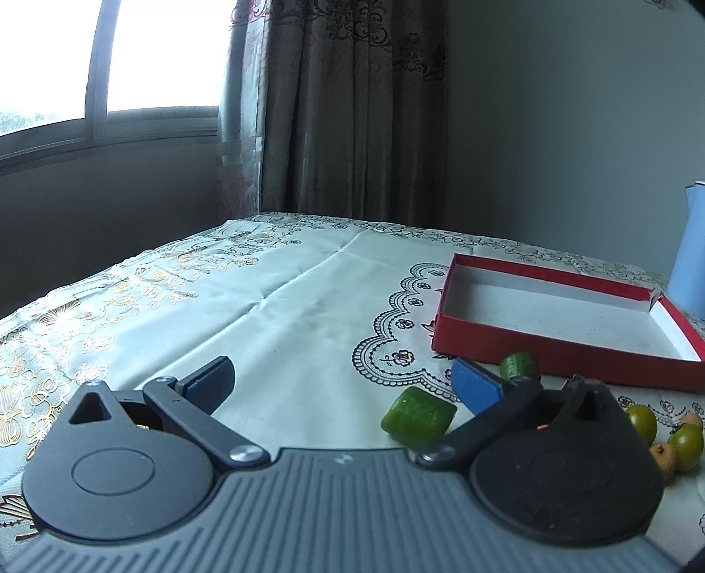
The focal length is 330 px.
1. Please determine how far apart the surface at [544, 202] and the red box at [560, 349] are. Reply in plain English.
Just about 1073 millimetres.
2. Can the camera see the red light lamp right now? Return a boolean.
false
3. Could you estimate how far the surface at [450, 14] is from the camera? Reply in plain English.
Roughly 1033 millimetres from the viewpoint.
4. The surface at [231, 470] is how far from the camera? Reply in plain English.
The depth is 58 millimetres.
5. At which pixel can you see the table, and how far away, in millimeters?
[286, 309], 322 millimetres
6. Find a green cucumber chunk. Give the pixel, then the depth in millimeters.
[418, 417], 164 millimetres
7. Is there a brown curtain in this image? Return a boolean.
true
